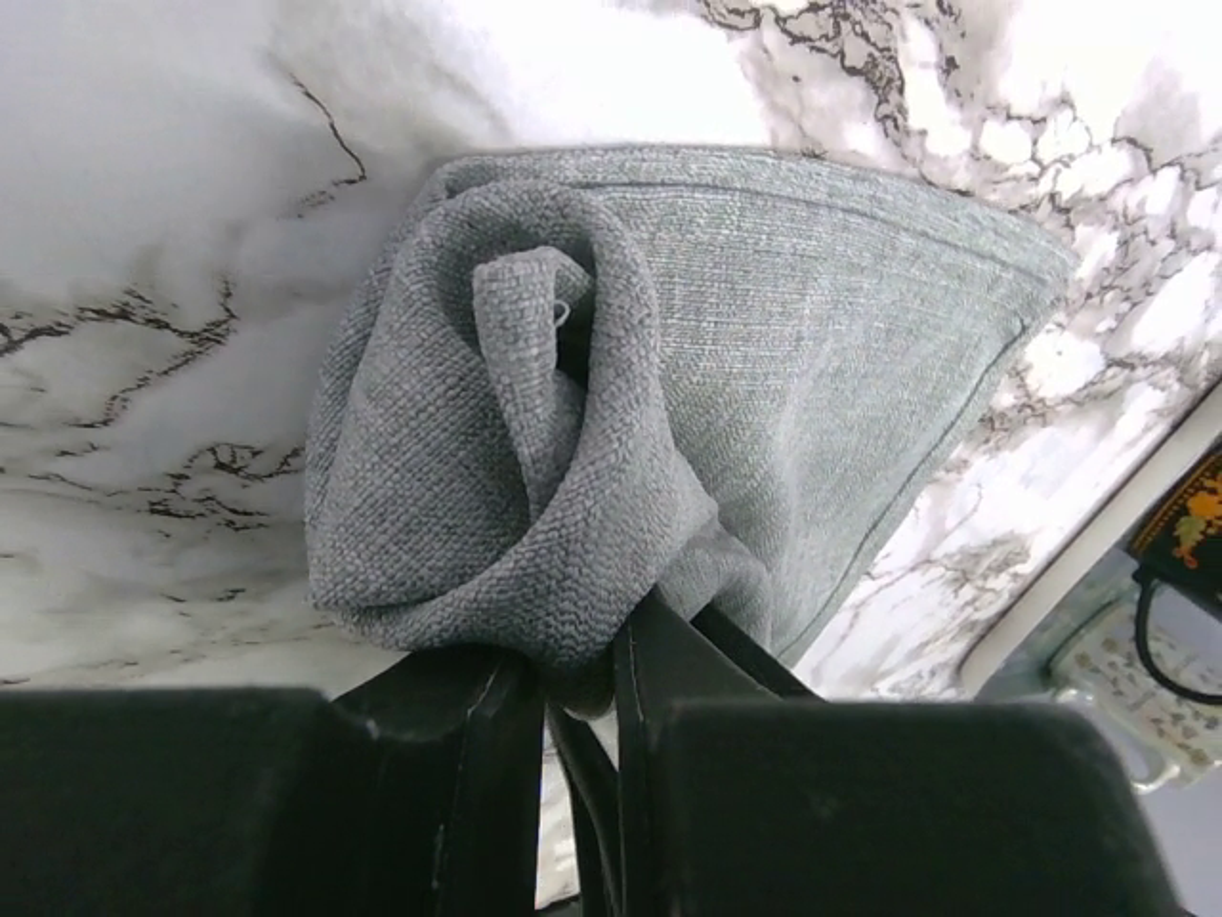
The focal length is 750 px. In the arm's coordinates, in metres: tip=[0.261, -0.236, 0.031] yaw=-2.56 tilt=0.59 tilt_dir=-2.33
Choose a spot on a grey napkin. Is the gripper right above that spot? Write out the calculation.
Grey napkin: pixel (621, 373)
Going straight down, the gripper lands at: (543, 511)
Gap right in the picture ≈ -0.002 m
Gap up in the picture ≈ 0.055 m
Picture right, in the arm's axes = (cos(yaw), sin(yaw)) = (cos(-2.56), sin(-2.56)) = (-0.836, -0.549)
Picture up, in the arm's axes = (-sin(yaw), cos(yaw)) = (0.549, -0.836)
Move = gap right × picture right + gap up × picture up = -0.002 × (-0.836, -0.549) + 0.055 × (0.549, -0.836) = (0.032, -0.045) m
Target = tip + move = (0.261, -0.236) + (0.032, -0.045) = (0.293, -0.281) m
Length of the move = √(0.032² + (-0.045)²) = 0.055 m
Lined up (within 0.02 m)? 0.055 ≥ 0.02, so no
